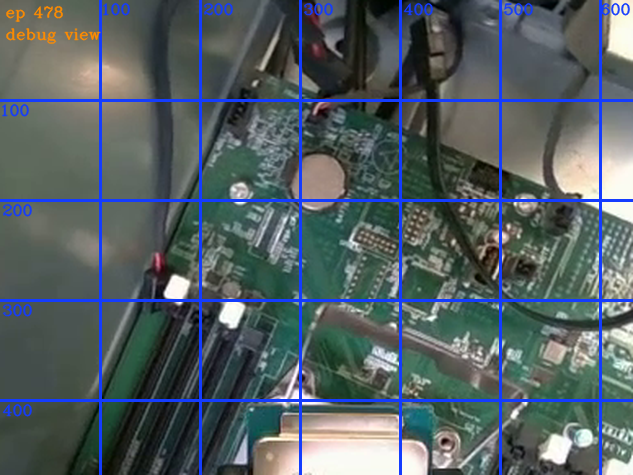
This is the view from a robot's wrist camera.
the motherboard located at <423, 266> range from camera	0.231 m
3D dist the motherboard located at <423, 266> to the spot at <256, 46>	0.100 m
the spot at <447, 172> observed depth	0.235 m
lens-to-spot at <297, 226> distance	0.234 m
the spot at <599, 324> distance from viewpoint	0.214 m
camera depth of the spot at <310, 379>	0.226 m
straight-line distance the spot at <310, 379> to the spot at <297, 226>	0.055 m
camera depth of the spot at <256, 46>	0.241 m
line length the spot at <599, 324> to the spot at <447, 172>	0.073 m
